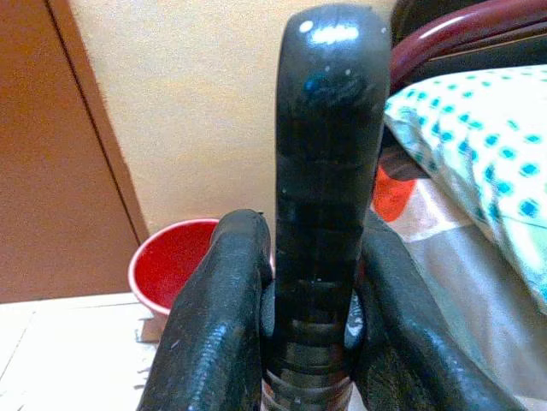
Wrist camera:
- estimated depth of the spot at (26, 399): 781 millimeters
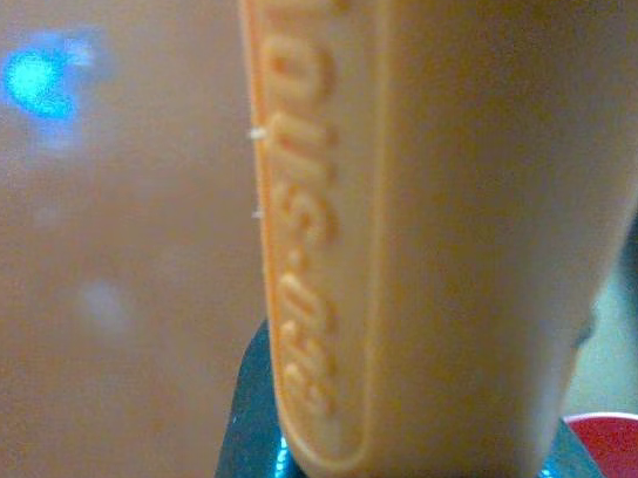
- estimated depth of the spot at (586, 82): 40 millimeters
